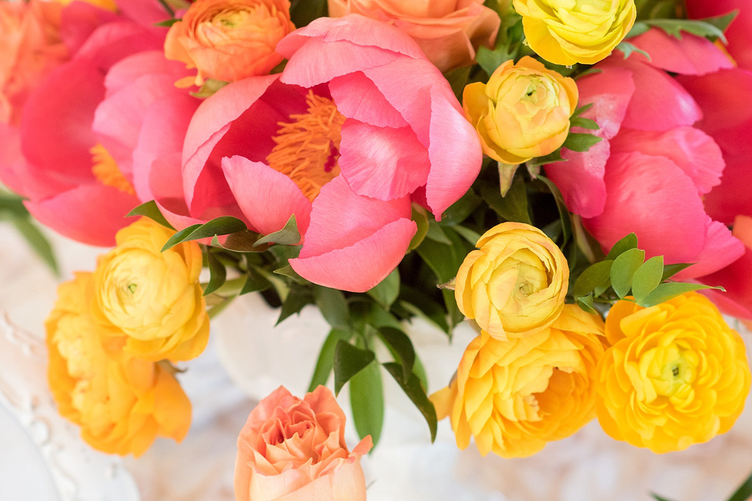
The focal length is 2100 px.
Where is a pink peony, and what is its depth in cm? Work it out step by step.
Location: (334, 148)
Edge pixels: (181, 178), (466, 124)
Apparent span = sqrt((466 - 181)**2 + (178 - 124)**2) = 290 px
True span ~ 11.9 cm
Depth = focal length * true span / apparent span = 2100 * 11.9 / 290 = 86.2 cm
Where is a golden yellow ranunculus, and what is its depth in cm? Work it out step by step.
Location: (108, 380)
Edge pixels: (53, 310), (178, 442)
Apparent span = sqrt((178 - 53)**2 + (442 - 310)**2) = 182 px
True span ~ 8.1 cm
Depth = focal length * true span / apparent span = 2100 * 8.1 / 182 = 93.5 cm
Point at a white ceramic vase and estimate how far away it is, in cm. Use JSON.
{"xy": [407, 482], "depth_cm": 109.9}
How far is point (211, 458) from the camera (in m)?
1.23
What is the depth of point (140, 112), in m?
0.92
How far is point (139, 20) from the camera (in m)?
0.98
